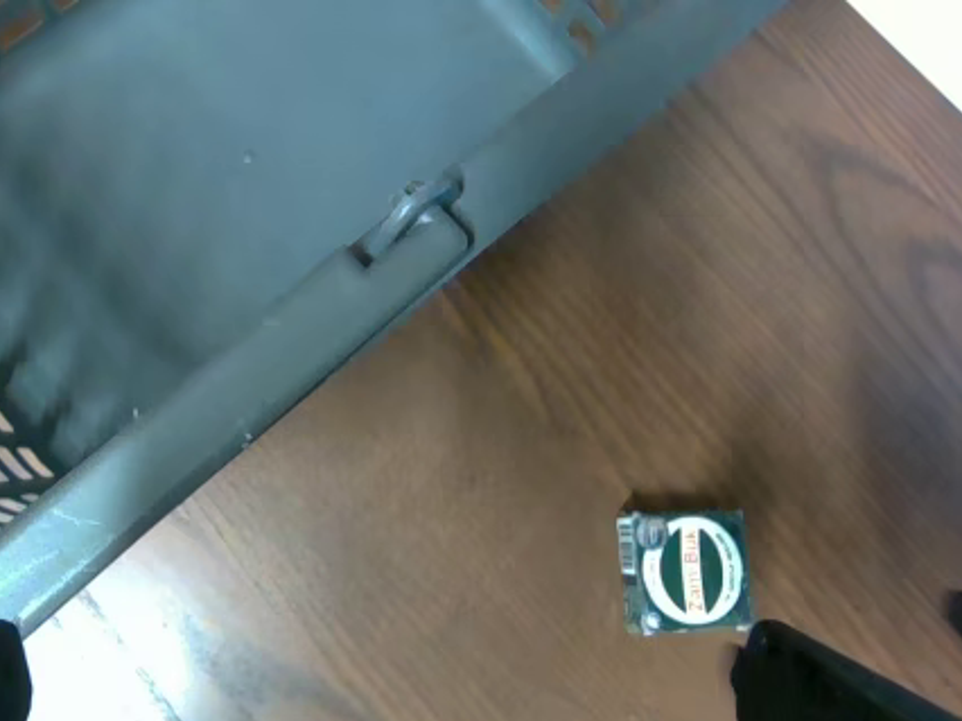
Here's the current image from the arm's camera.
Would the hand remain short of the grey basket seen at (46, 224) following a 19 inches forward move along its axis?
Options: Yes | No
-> No
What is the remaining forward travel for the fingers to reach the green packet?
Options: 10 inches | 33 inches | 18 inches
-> 10 inches
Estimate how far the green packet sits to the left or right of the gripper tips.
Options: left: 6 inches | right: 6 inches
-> right: 6 inches
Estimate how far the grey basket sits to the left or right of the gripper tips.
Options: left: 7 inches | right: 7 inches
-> left: 7 inches
